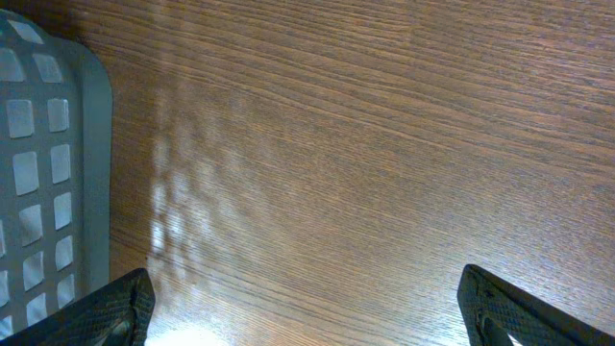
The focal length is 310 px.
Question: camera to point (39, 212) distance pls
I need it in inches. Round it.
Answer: 8 inches

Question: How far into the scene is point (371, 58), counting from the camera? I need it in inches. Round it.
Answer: 7 inches

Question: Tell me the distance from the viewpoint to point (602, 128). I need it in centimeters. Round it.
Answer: 16 centimeters

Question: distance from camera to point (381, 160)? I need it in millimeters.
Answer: 197 millimeters

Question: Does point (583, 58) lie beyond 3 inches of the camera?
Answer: Yes

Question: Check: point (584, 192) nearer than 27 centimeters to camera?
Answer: Yes

